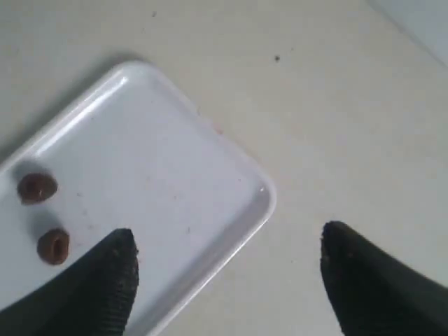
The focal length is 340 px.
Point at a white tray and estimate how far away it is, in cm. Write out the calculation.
Pixel: (136, 162)
Endpoints: (29, 141), (192, 297)
Apparent span = √((192 - 29)² + (297 - 141)²) = 226 px
Actual span ≈ 19.2 cm
Distance from the camera = focal length · actual span / apparent span = 340 · 19.2 / 226 = 28.9 cm
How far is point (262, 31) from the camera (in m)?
0.333
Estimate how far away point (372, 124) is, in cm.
33.3
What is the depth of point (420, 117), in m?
0.338
